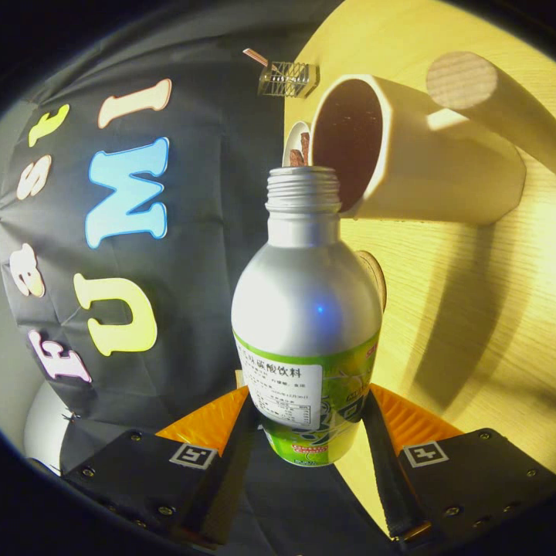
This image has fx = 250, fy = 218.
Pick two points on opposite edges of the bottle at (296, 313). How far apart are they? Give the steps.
True span ~ 5.7 cm
Edges: (233, 302), (379, 328)
Apparent span = sqrt((379 - 233)**2 + (328 - 302)**2) = 148 px
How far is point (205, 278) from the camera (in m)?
0.691
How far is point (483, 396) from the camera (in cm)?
17.2
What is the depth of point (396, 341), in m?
0.291
